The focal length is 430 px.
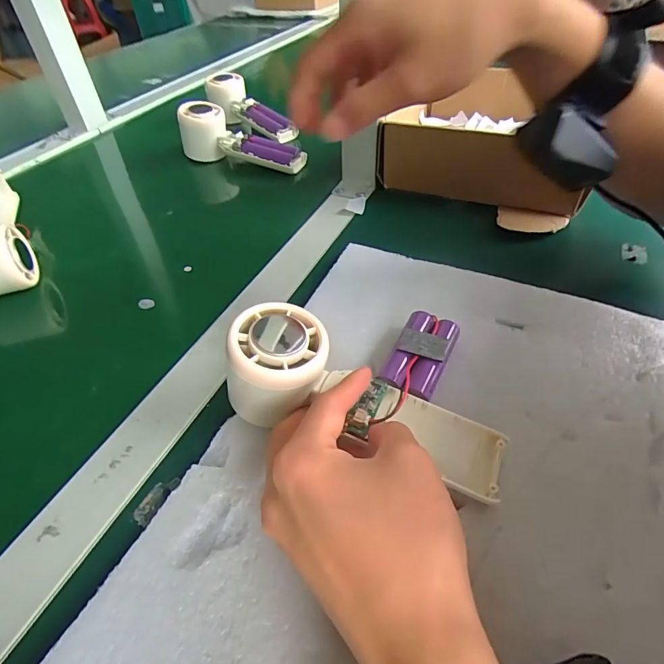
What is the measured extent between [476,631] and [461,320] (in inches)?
8.47

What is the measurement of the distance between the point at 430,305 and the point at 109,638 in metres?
0.273

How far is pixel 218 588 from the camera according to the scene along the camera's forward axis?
201 millimetres

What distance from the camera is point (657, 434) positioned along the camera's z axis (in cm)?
24.7

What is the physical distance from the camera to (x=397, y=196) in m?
0.465

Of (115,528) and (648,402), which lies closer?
(115,528)

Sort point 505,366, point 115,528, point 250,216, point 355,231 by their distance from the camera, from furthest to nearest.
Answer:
point 250,216 > point 355,231 > point 505,366 > point 115,528

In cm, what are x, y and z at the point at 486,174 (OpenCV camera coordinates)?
(15.1, -15.4, 41.6)

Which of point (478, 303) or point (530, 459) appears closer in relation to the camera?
point (530, 459)

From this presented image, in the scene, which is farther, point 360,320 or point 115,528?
point 360,320

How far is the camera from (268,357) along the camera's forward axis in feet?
0.735

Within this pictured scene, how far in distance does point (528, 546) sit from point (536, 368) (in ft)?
0.389

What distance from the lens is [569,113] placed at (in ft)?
0.806

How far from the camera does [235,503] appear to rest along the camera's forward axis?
229 mm

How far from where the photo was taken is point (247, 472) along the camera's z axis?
240 millimetres

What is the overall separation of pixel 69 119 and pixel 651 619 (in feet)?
2.613

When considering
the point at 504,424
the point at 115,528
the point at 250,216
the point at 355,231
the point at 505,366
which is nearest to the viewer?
the point at 115,528

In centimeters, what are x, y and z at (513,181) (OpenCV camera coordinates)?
(17.7, -14.6, 41.5)

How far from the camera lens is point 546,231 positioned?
15.69 inches

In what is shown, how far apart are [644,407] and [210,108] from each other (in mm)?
537

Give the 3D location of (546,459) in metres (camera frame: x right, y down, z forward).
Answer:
(0.121, 0.072, 0.240)

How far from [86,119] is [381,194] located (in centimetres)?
45.7

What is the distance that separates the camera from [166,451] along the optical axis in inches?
10.39
